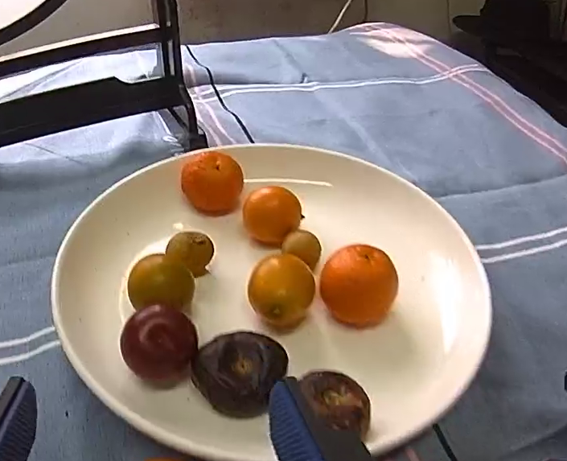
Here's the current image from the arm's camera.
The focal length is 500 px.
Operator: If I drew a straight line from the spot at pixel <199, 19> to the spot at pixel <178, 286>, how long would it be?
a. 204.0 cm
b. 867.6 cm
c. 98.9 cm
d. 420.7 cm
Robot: c
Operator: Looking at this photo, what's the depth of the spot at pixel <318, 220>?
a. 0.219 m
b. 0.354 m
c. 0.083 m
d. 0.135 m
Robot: b
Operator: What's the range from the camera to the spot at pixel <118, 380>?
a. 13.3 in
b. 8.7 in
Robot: b
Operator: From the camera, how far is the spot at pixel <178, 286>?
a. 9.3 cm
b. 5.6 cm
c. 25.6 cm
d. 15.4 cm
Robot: c
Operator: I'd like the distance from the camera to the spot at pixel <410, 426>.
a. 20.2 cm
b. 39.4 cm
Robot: a
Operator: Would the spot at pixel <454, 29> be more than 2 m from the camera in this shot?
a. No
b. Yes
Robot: a
